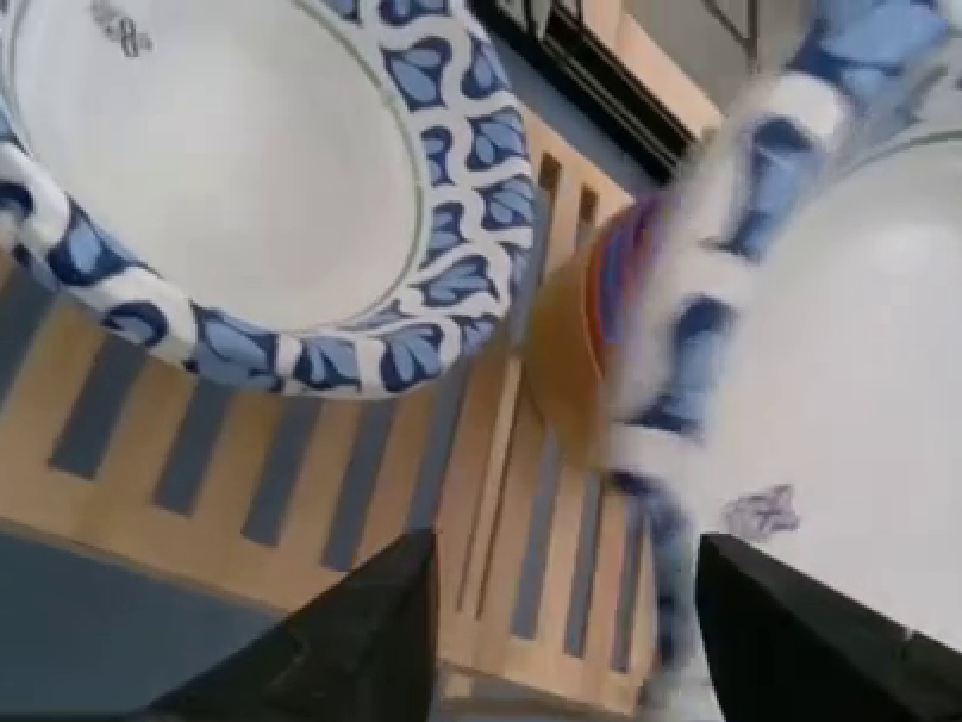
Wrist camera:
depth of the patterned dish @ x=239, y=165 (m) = 0.234
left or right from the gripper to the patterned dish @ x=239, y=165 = left
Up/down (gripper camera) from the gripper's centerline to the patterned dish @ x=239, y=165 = up
